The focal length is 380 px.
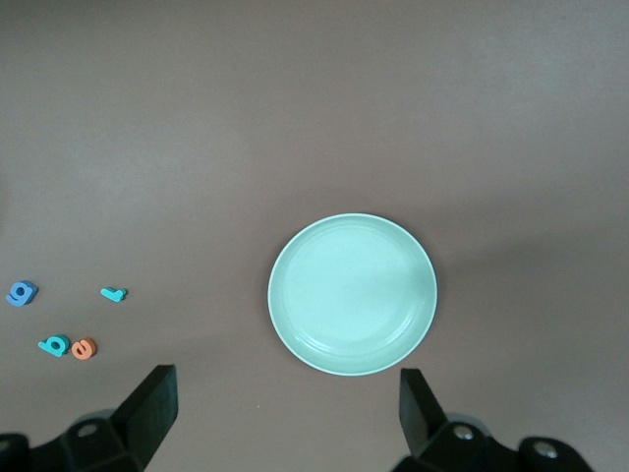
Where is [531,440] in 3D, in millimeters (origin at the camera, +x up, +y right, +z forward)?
(-53, 57, 99)

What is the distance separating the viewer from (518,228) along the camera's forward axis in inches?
17.84

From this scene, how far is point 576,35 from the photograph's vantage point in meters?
0.417

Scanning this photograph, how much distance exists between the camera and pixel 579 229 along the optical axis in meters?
0.453

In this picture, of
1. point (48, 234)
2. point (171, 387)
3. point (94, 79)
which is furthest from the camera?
point (48, 234)

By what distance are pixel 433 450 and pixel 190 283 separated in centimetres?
41.6

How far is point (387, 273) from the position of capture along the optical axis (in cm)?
45.9

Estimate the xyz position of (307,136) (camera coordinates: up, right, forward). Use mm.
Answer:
(117, -11, 438)

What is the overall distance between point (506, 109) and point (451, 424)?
16.46 inches

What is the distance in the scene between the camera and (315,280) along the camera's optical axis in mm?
461

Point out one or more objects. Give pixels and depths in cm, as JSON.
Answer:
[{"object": "green plate", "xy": [353, 292], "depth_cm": 46.4}]

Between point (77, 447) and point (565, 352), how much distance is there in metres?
0.545

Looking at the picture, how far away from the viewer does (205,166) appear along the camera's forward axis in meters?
0.445

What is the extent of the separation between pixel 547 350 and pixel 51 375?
641mm

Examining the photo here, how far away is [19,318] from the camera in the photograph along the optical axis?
47.9 cm

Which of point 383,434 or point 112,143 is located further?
point 383,434

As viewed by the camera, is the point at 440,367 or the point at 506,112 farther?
the point at 440,367

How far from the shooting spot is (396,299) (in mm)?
464
